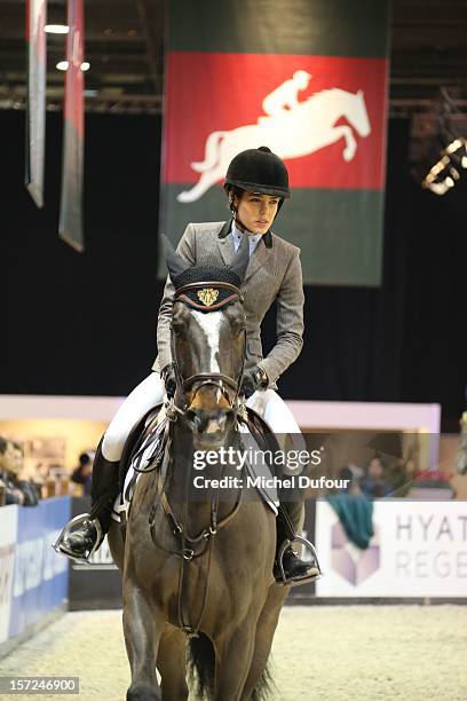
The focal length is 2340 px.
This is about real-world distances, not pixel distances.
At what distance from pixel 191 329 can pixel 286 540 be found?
7.52 feet

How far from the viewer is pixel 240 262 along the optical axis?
7457mm

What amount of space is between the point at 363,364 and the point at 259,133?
15.4 meters

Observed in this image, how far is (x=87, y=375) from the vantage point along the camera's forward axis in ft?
104

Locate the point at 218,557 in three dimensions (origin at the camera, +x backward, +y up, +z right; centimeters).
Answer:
(-767, -68, -5)

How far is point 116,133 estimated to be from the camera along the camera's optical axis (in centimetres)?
3059

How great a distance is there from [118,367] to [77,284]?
124 centimetres

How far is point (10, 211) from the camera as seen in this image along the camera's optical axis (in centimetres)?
3111

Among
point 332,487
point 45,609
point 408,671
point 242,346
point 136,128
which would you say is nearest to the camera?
point 242,346

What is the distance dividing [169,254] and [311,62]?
788 cm

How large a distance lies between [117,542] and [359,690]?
378 cm

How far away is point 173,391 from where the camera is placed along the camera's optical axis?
286 inches

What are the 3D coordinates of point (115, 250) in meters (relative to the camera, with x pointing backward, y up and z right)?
(-31.25, 1.34, -1.58)

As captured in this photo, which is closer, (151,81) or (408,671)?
(408,671)

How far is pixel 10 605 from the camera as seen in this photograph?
1417cm

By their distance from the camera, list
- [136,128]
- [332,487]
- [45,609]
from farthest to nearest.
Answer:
[136,128] → [45,609] → [332,487]

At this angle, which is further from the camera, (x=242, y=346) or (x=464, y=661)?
(x=464, y=661)

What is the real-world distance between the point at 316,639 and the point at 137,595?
27.9 feet

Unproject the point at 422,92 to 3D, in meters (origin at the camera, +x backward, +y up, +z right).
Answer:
(-31.80, 3.50, 2.57)

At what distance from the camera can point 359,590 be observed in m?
13.5

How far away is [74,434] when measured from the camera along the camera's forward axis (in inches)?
1096

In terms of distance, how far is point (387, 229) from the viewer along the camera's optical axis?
30.1 m
